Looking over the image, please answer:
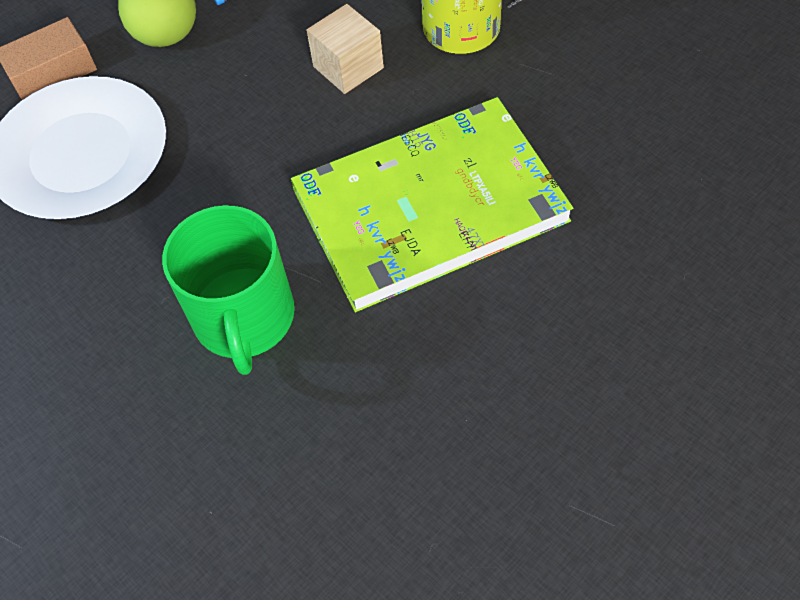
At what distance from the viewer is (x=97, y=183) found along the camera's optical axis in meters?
0.89

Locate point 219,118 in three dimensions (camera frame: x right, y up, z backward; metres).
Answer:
(-0.173, 0.174, -0.929)

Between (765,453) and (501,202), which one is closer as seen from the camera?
(765,453)

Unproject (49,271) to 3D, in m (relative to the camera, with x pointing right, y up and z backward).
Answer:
(-0.308, 0.025, -0.851)

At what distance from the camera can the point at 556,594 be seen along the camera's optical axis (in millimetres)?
689

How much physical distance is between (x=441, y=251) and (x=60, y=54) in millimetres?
428

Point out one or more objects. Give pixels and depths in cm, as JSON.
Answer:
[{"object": "cube", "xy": [345, 48], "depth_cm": 89.8}, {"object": "box", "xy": [46, 58], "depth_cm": 93.2}]

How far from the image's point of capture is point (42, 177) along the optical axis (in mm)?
899

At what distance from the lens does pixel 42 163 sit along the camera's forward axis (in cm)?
90.8

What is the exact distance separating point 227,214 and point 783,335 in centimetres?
45.6

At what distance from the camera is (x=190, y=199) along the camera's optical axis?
2.894 ft

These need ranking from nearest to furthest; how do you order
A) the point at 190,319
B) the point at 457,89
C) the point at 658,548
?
the point at 658,548
the point at 190,319
the point at 457,89

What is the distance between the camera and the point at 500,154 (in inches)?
33.99

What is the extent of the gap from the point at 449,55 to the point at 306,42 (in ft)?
0.48

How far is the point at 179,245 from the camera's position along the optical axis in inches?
30.04

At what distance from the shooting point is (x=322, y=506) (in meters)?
0.73

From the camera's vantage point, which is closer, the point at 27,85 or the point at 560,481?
the point at 560,481

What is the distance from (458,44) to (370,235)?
23.4 cm
